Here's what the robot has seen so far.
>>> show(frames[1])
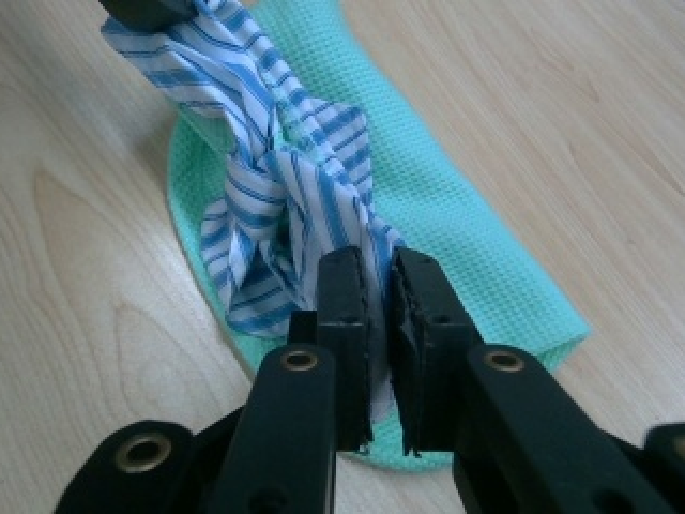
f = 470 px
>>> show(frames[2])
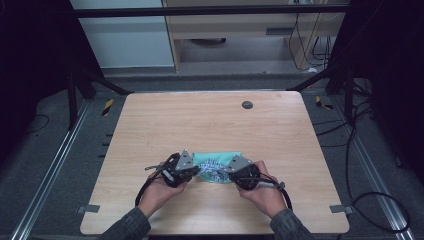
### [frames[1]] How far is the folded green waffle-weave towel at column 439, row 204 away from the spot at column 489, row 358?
4.6 in

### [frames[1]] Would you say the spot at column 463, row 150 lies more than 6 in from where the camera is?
yep

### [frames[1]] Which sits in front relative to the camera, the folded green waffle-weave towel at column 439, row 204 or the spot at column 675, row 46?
the folded green waffle-weave towel at column 439, row 204

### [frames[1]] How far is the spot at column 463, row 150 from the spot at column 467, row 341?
6.6 in

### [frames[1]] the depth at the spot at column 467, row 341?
2.8 in

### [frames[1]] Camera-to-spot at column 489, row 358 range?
2.7 in

